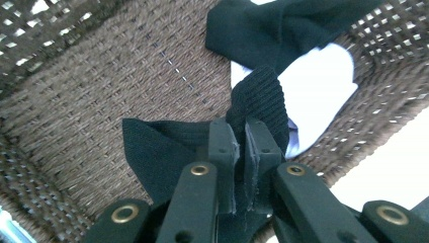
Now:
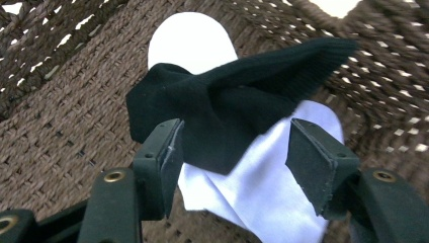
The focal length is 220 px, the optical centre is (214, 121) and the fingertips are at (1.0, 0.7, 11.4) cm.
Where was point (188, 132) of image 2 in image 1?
[253, 44]
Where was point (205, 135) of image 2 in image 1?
[266, 47]
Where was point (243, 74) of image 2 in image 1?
[304, 6]
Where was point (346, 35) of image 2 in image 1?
out of view
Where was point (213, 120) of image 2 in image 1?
[276, 35]
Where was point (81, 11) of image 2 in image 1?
out of view
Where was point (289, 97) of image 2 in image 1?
[329, 31]
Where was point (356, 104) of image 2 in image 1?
[369, 52]
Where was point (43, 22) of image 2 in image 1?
out of view
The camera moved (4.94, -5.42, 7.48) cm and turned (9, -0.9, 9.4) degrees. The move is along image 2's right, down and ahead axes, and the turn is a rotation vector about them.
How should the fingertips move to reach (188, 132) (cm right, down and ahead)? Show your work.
In image 1: (253, 44)
Lens distortion: small
With the camera's turn undone = (253, 44) rotated by (-9, 0.9, -9.4) degrees = (245, 75)
Shift in x = 245 - 188 = 57 px
Pixels from centre = 245 - 214 = 31 px
Depth = (focal length × move right - pixels from centre × move ahead) / shift = (220 × 4.94 - 31 × 7.48) / 57 = (1086.8 - 231.88) / 57 = 854.92 / 57 = 15.0 cm
Right of the camera = (x - centre x) × depth / focal length = (188 - 214) × 15.0 / 220 = -1.8 cm
Down from the camera = (y - centre y) × depth / focal length = (132 - 121) × 15.0 / 220 = 0.8 cm
From the fingertips = (right, down, depth) - fingertips = (-1.8, 0.8, 15.0) - (1.0, 0.7, 11.4) = (-2.8, 0.1, 3.6) cm
Would closing now pinch that exact spot? no
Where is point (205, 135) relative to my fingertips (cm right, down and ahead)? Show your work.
In image 1: (266, 47)
Lens distortion: small
With the camera's turn undone = (266, 47) rotated by (-9, 0.9, -9.4) degrees = (258, 76)
Shift in y = 76 - 135 = -59 px
Pixels from centre = 76 - 121 = -45 px
Depth = (focal length × move down - pixels from centre × move ahead) / shift = (220 × (-5.42) - (-45) × 7.48) / (-59) = (-1192.4 - (-336.6)) / (-59) = -855.8 / (-59) = 14.5 cm
Right of the camera = (x - centre x) × depth / focal length = (205 - 214) × 14.5 / 220 = -0.6 cm
Down from the camera = (y - centre y) × depth / focal length = (135 - 121) × 14.5 / 220 = 0.9 cm
From the fingertips = (right, down, depth) - fingertips = (-0.6, 0.9, 14.5) - (1.0, 0.7, 11.4) = (-1.6, 0.2, 3.1) cm
Would closing now pinch that exact spot? no
